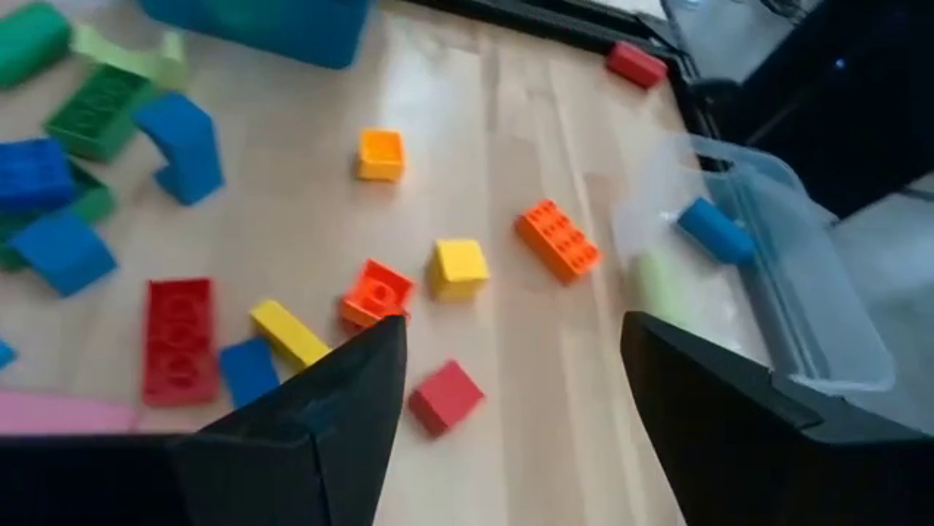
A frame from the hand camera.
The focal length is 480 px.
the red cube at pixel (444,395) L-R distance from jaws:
Left 2.5 centimeters.
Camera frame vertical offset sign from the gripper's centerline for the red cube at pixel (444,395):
Down.
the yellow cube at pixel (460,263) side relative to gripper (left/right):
Left.
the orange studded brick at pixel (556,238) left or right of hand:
Right.
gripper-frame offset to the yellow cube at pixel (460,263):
Left 1.7 centimeters, down 5.4 centimeters, forward 19.8 centimeters.
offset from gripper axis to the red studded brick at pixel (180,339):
Left 16.3 centimeters, down 6.9 centimeters.
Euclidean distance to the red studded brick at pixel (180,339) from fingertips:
21.5 centimeters.
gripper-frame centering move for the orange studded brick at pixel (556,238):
Right 5.6 centimeters, down 5.3 centimeters.
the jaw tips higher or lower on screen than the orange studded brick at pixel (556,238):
Lower.
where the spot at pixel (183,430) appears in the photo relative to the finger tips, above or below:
Below.
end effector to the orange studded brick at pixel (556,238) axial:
25.1 centimeters.
